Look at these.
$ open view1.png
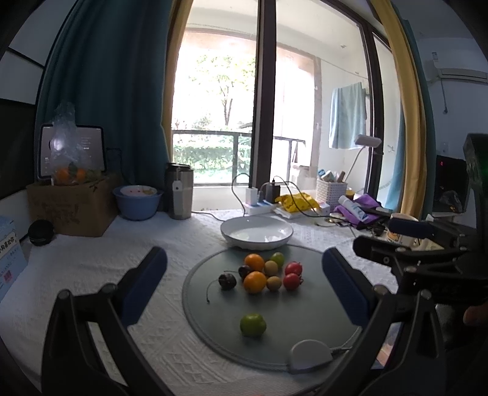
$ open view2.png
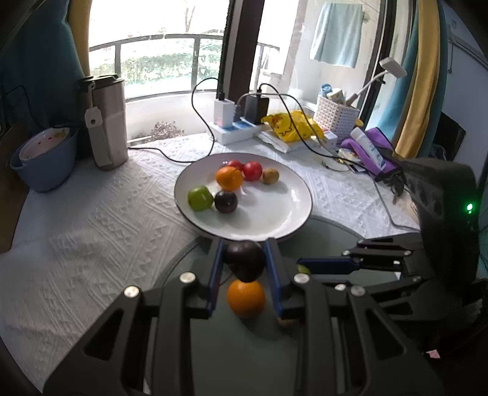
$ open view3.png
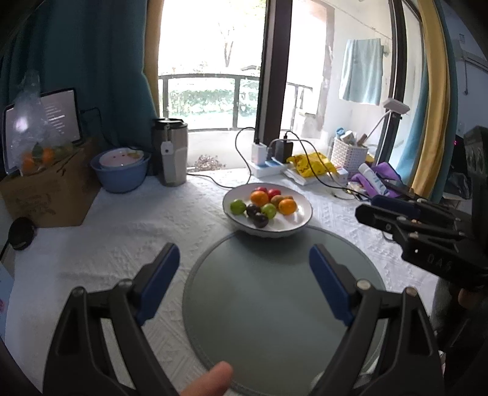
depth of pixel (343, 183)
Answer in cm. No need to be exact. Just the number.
51

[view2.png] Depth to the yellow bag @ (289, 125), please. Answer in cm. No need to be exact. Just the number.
36

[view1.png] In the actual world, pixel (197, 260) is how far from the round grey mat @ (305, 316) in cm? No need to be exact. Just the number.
23

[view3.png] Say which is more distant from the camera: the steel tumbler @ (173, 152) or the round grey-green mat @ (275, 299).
steel tumbler

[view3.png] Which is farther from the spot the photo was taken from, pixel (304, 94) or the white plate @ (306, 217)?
pixel (304, 94)

